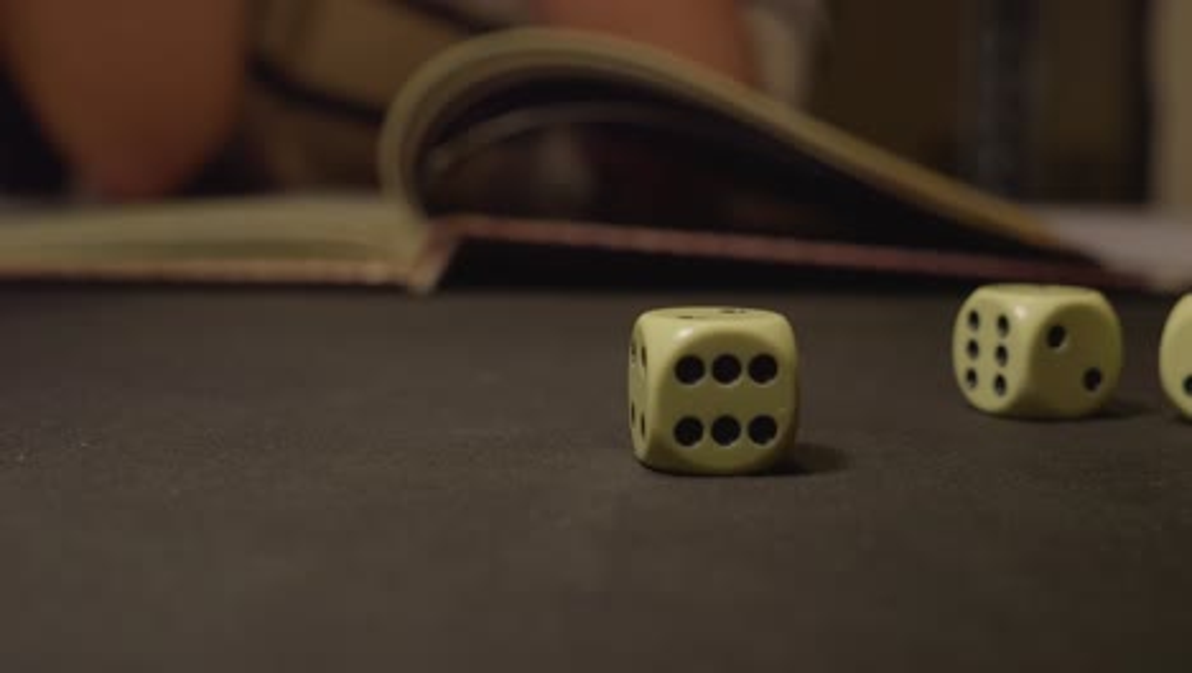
The die at pixel <714, 391> is roughly 17 millimetres across.
The die at pixel <714, 391> has a depth from the camera of 219 millimetres.
